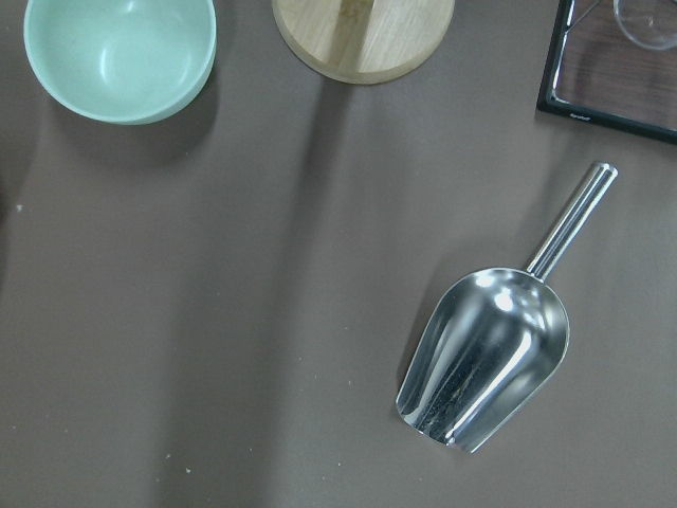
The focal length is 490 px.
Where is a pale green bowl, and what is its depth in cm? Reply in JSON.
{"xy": [119, 60], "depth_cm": 39.1}
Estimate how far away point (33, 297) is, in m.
0.388
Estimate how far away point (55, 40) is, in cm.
36.3
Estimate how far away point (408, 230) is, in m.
0.397
